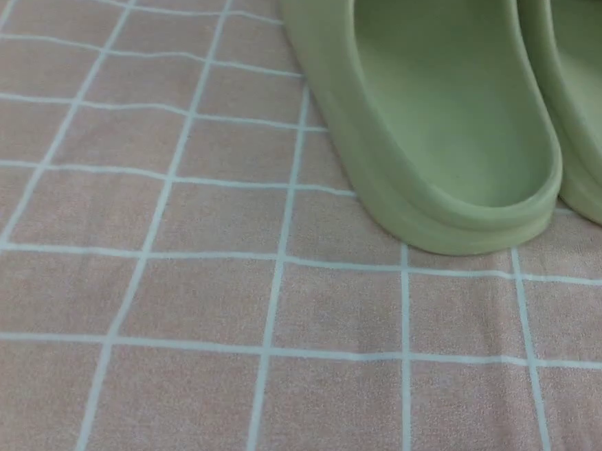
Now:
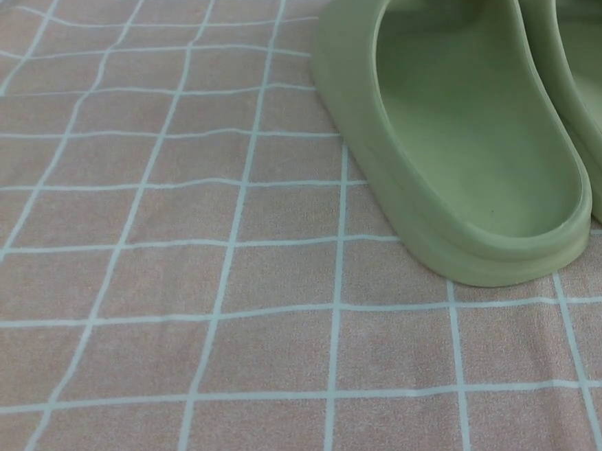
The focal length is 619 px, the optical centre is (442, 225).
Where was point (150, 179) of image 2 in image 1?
[86, 96]
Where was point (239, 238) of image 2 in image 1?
[179, 173]
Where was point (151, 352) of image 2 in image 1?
[68, 285]
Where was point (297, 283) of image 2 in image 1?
[240, 228]
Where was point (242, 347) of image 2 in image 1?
[173, 290]
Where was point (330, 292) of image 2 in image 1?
[274, 241]
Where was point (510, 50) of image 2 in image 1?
[494, 11]
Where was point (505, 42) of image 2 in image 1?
[489, 1]
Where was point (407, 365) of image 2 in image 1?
[351, 327]
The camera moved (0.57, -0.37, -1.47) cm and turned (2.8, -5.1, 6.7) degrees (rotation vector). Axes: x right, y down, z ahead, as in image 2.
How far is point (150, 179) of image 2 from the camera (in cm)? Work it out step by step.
Match in image 1: (86, 96)
Lens distortion: small
With the camera's turn undone = (86, 96) rotated by (-2.8, 5.1, -6.7) degrees = (148, 169)
Shift in y = 169 - 179 = -10 px
Pixels from centre = 169 - 225 = -56 px
Depth = (focal length × move down - pixels from centre × move ahead) / shift = (619 × (-0.37) - (-56) × (-1.47)) / (-10) = (-229.03 - 82.32) / (-10) = -311.35 / (-10) = 31.1 cm
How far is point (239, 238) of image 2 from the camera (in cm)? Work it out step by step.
Match in image 1: (179, 173)
Lens distortion: small
With the camera's turn undone = (179, 173) rotated by (-2.8, 5.1, -6.7) degrees = (240, 231)
Shift in y = 231 - 238 = -7 px, too small to triangulate
Depth ≈ 29.1 cm
